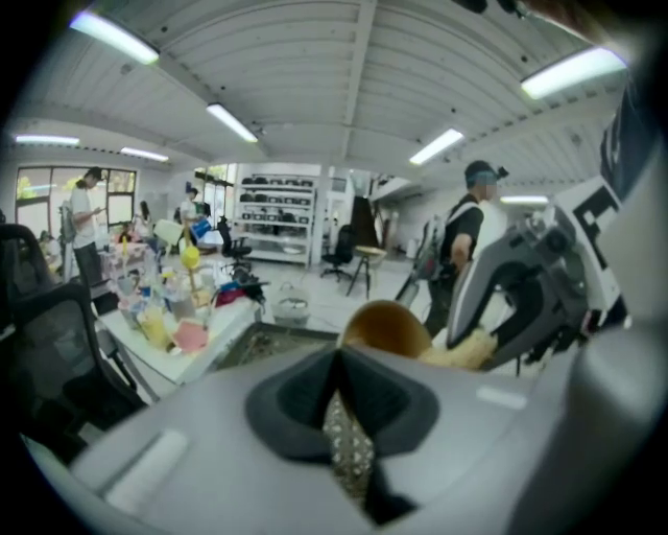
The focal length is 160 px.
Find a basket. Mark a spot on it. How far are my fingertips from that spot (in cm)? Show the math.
Where the fingertips would meet: at (346, 340), depth ≈ 11.0 cm
Basket: at (290, 310), depth ≈ 127.6 cm
Forward = object depth − fingertip depth = 127.6 − 11.0 = 116.6 cm
Right of the fingertips ≈ -38.9 cm
Down from the fingertips ≈ 30.6 cm
Straight-line distance = √(forward² + right² + down²) = √(116.6² + (-38.9)² + 30.6²) = 126.7 cm
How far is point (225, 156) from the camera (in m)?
3.21
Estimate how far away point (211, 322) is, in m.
0.44
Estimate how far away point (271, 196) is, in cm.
339.3
